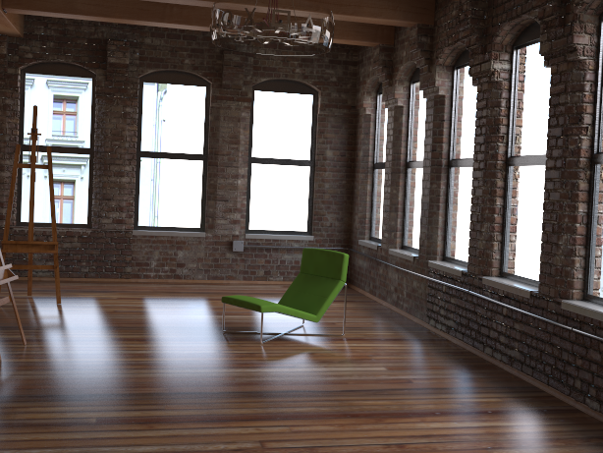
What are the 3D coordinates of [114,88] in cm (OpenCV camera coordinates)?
(-242, -179, 1160)

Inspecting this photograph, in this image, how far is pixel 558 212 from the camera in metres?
6.16

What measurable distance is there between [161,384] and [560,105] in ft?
11.3

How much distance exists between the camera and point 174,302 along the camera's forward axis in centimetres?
1007

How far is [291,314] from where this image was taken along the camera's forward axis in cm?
781

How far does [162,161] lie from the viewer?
11965mm

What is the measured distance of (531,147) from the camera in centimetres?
703

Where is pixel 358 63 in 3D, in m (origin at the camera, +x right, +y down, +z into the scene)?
(0.80, -2.26, 12.03)

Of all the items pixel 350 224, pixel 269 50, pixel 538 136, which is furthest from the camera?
pixel 350 224

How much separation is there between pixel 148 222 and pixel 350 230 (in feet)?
9.07

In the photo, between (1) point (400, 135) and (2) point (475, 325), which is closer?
(2) point (475, 325)

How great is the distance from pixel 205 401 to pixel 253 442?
0.93 m

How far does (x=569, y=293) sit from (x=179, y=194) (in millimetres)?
7013

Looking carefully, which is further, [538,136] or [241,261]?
[241,261]

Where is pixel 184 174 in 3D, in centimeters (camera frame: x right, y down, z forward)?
(-159, -71, 1203)

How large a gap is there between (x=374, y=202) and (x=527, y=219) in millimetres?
4808

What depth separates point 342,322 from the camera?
29.6 feet

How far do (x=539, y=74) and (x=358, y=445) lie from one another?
363cm

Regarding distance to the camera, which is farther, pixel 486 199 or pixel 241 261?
pixel 241 261

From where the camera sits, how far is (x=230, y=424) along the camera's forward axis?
203 inches

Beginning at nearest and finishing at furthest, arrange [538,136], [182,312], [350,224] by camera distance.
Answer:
[538,136] < [182,312] < [350,224]

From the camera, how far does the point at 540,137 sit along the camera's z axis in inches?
271

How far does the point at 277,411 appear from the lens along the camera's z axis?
5.47 meters
